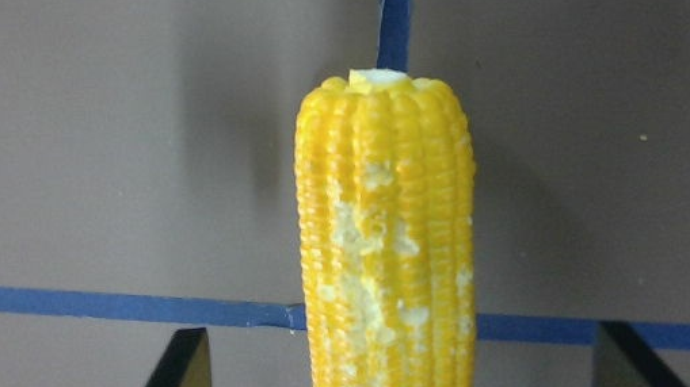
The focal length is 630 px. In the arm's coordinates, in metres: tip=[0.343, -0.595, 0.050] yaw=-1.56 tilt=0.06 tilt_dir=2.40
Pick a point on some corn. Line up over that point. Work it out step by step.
Corn: at (384, 246)
Spot straight below the gripper: (396, 325)
Gap right in the image ~ -0.003 m
Gap up in the image ~ 0.023 m
Image right, in the arm's axes = (cos(yaw), sin(yaw)) = (cos(-1.56), sin(-1.56)) = (0.011, -1.000)
Image up, in the arm's axes = (-sin(yaw), cos(yaw)) = (1.000, 0.011)
Move = gap right * image right + gap up * image up = -0.003 * (0.011, -1.000) + 0.023 * (1.000, 0.011) = (0.023, 0.003) m
Goal = tip + move = (0.343, -0.595) + (0.023, 0.003) = (0.366, -0.592) m
Length of the move = sqrt(0.023**2 + 0.003**2) = 0.023 m
Lined up before moving (within 0.02 m)? 0.023 >= 0.02, so no
